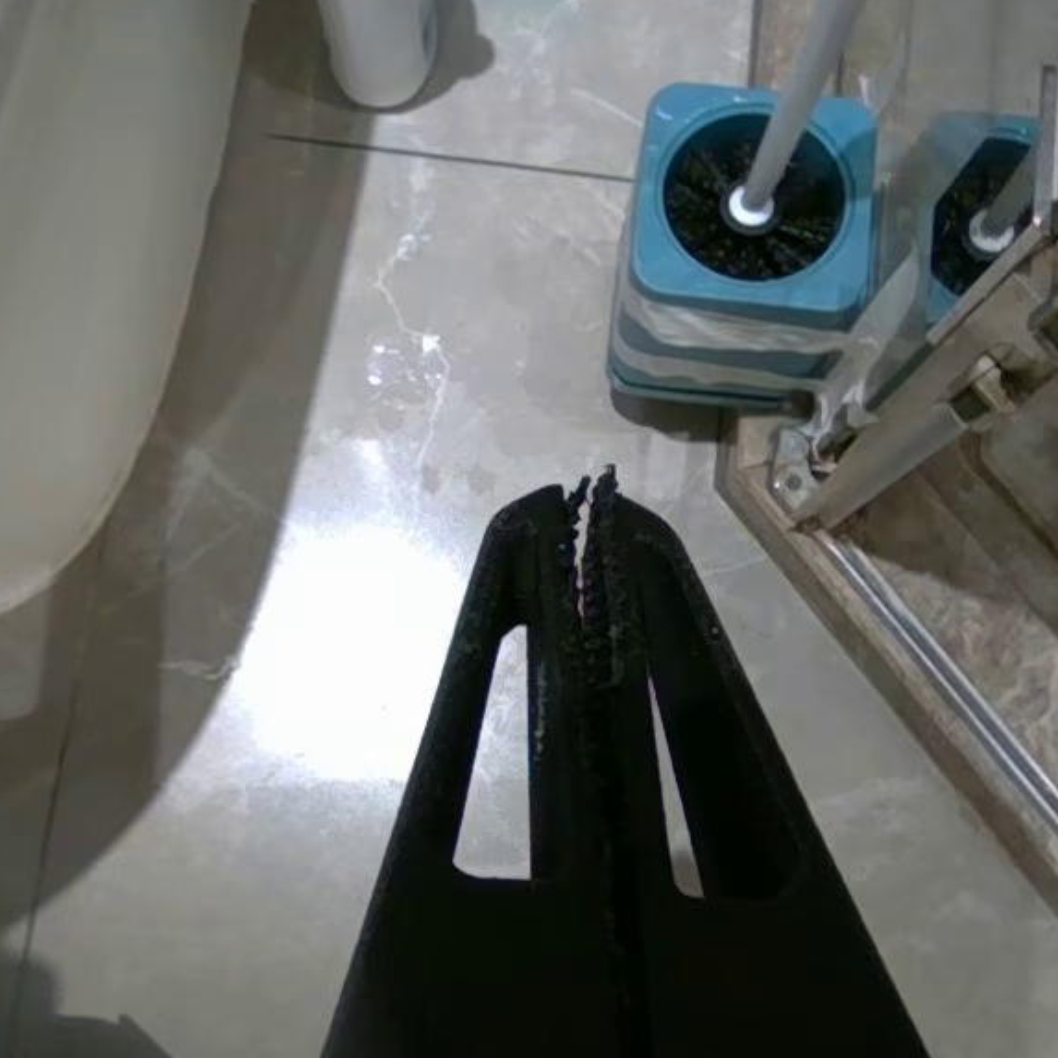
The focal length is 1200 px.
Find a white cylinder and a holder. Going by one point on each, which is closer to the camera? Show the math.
White cylinder: at (368, 4), depth ≈ 60.3 cm
Holder: at (741, 270), depth ≈ 51.2 cm
Compare the depths: 51.2 < 60.3
Closer: holder
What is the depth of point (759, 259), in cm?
51.5
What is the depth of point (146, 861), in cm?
64.0
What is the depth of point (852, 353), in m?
0.527
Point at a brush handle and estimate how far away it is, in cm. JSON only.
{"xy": [813, 48], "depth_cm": 40.1}
